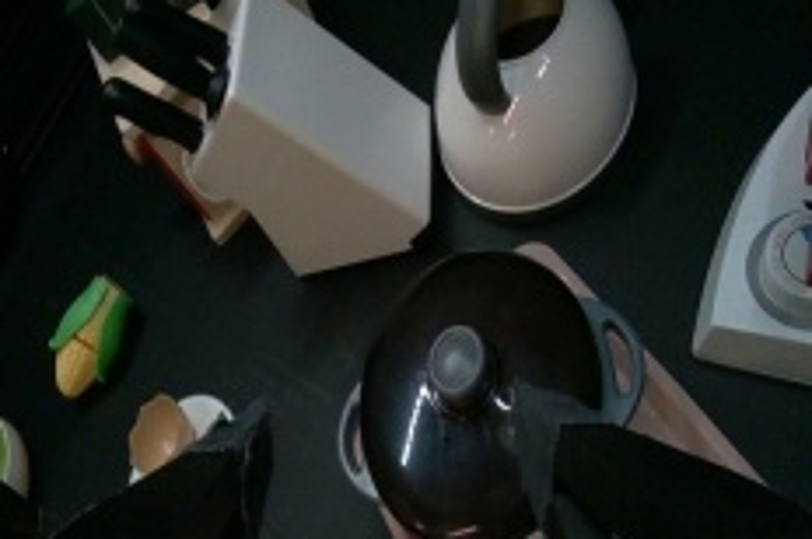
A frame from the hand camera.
Do you know how wide the knife block seen at (323,148) is?
(1) 137 millimetres
(2) 256 millimetres
1
what's the real distance the kettle seen at (537,85) to the knife block seen at (323,148)
(1) 86 millimetres
(2) 124 millimetres
(3) 177 millimetres
2
Of the two, the kettle seen at (537,85) and the black pot, which one is farther back?
(1) the kettle
(2) the black pot
1
